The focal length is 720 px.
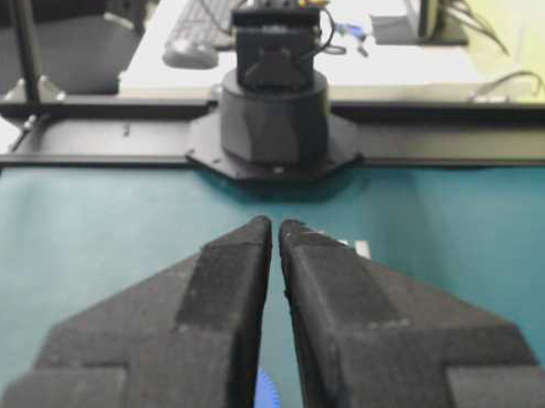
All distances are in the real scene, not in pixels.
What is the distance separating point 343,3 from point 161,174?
879 millimetres

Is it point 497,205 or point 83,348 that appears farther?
point 497,205

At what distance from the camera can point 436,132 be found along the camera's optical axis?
0.93 m

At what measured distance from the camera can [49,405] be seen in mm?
78

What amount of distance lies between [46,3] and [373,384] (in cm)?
212.5

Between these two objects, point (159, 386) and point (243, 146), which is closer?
point (159, 386)

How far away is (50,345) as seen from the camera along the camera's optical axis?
0.09m

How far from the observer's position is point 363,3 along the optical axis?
5.041 feet

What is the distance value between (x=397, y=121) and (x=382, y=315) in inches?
34.98

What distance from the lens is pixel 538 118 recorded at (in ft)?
3.18

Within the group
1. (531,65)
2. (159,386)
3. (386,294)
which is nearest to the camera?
(159,386)

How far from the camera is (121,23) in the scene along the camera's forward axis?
83.50 inches

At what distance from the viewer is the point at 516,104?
38.46 inches

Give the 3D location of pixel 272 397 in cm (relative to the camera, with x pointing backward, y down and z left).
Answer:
(-47.6, 12.8, 0.0)

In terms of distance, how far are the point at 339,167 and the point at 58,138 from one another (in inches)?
14.18

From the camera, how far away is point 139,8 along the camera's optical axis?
2.44 metres

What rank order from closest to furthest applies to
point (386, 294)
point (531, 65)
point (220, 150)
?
point (386, 294) < point (220, 150) < point (531, 65)

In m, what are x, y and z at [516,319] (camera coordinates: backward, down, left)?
(-0.595, 0.096, -0.202)

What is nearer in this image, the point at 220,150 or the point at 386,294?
the point at 386,294

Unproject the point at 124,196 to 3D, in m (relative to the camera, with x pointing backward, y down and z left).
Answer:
(-0.774, -0.008, 0.158)

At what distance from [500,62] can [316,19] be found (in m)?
0.59

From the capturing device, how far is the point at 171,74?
1098mm

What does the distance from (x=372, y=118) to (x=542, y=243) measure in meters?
0.33
